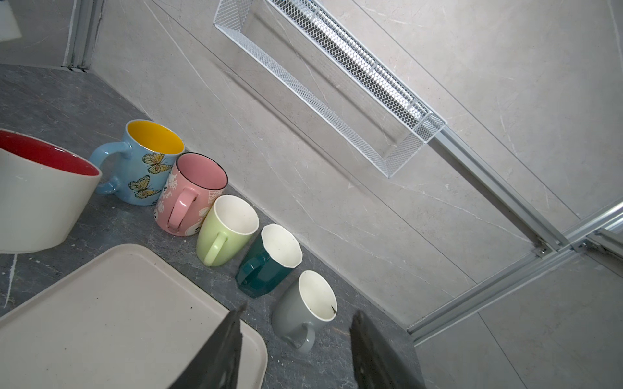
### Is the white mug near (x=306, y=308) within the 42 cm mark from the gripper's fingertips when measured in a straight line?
Yes

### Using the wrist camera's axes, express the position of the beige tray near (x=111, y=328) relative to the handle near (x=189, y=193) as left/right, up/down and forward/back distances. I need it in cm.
left: 5.8, then down: 14.6, then back: 6.4

